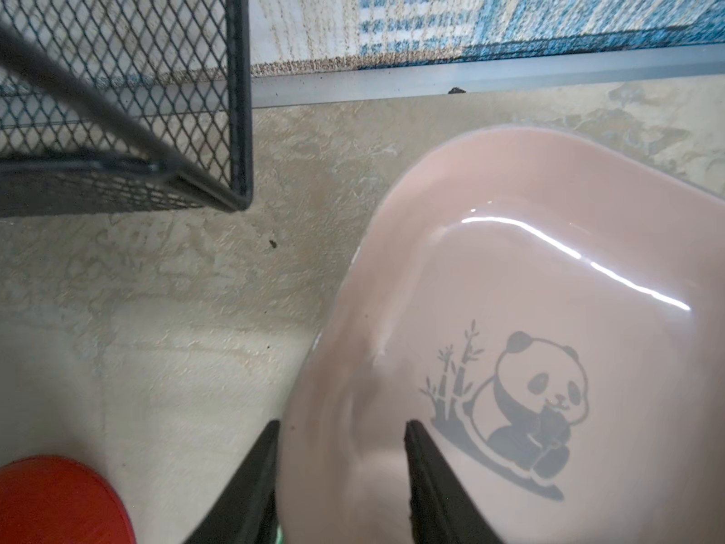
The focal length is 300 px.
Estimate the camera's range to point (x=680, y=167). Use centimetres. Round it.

Around 16 cm.

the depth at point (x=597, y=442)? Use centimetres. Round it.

Around 12 cm.

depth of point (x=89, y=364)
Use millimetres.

Around 149 mm.

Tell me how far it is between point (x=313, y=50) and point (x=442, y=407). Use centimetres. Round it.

Around 19 cm.

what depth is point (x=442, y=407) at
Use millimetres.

Around 113 mm.

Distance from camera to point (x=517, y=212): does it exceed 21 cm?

Nope.

